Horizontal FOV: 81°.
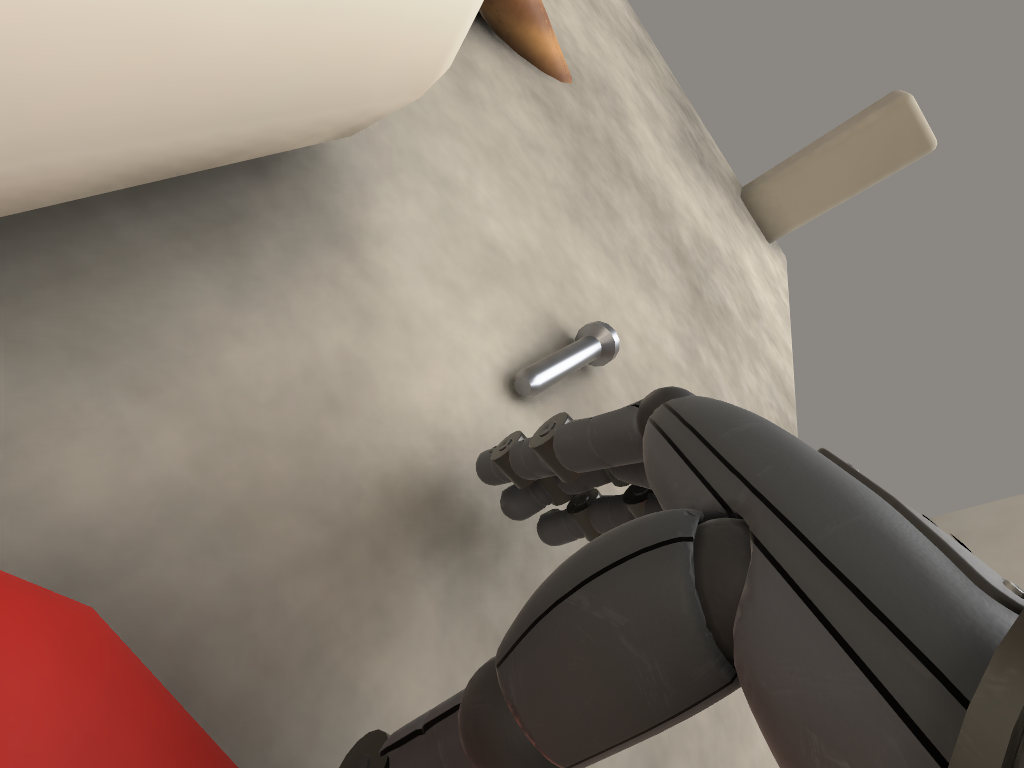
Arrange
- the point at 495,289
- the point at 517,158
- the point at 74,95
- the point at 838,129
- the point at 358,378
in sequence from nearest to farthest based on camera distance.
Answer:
1. the point at 74,95
2. the point at 358,378
3. the point at 495,289
4. the point at 517,158
5. the point at 838,129

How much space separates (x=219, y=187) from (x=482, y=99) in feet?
0.696

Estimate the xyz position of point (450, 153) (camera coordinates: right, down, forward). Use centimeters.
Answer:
(-3.0, -11.2, 28.9)

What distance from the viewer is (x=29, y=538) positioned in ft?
0.356

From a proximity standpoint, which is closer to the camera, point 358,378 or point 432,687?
point 432,687

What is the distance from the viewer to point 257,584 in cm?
13.5

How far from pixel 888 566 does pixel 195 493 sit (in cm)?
13.1

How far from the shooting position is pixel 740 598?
0.232 ft

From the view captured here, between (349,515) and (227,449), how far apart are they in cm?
3.6

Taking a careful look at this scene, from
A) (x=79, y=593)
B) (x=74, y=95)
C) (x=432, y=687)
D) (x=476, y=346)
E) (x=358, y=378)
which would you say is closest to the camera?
(x=74, y=95)

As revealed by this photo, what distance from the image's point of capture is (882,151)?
0.822 metres

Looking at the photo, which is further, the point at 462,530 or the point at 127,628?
the point at 462,530

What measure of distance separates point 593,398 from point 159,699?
0.231m

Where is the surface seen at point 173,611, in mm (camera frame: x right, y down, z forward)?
(-68, 46, 120)

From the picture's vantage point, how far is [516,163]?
0.342 meters

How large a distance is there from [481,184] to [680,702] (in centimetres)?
26.7

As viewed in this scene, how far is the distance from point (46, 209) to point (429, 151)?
16.9cm

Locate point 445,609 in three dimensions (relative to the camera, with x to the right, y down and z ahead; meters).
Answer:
(-0.019, 0.065, 0.171)

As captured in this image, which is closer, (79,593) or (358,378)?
(79,593)

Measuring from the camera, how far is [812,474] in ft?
0.260

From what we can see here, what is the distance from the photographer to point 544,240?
1.068 feet

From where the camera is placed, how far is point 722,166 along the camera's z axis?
3.002ft

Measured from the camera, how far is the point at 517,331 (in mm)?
264
